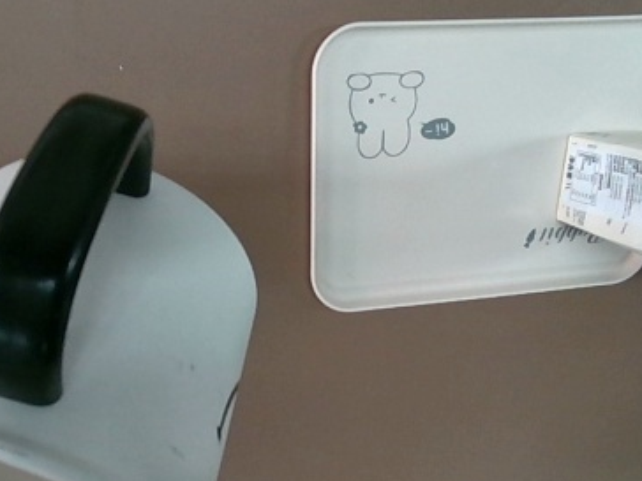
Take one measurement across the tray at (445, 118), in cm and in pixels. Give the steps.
Actual span ≈ 21.9 cm
Edges: (496, 19), (503, 294)
Span in the image = √((503 - 496)² + (294 - 19)²) = 275 px
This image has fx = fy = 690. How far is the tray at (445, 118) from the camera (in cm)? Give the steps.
Depth = focal length × actual span / span in the image = 690 × 21.9 / 275 = 54.9 cm
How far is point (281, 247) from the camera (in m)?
0.527
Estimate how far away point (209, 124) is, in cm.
48.5
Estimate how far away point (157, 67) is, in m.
0.465
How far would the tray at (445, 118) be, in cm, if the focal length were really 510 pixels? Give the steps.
Depth = focal length × actual span / span in the image = 510 × 21.9 / 275 = 40.6 cm
